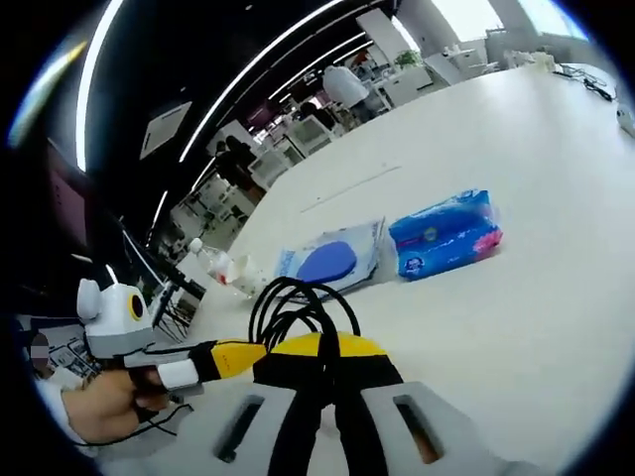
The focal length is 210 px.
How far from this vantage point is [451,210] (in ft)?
0.691

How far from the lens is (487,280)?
0.530ft

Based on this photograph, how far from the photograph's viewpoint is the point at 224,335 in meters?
0.399

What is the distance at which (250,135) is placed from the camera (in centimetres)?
495.6

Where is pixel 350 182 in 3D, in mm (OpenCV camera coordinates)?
(58, -147, 505)

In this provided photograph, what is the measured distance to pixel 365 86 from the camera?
2.101 metres

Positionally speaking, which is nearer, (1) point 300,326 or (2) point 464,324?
(2) point 464,324

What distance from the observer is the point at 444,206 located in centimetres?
21.8

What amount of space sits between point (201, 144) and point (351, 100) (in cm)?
442.7

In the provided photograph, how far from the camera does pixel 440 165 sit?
0.328 m

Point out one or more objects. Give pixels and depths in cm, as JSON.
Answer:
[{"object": "cup", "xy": [243, 277], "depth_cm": 34.6}, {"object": "bag", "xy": [332, 259], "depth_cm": 32.6}, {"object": "bottle", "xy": [208, 259], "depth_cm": 37.6}, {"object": "blue packet", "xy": [447, 236], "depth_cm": 21.8}]

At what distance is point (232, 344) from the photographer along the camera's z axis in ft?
0.474

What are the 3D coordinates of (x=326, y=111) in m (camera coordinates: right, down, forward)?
(-0.005, -1.798, 2.486)

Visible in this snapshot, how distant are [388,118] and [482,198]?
729 millimetres

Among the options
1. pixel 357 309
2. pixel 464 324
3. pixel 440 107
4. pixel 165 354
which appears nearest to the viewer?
pixel 165 354

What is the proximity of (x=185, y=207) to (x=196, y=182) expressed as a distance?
74.4cm

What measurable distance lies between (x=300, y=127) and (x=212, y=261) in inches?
95.72

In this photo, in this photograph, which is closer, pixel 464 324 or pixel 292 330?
pixel 464 324
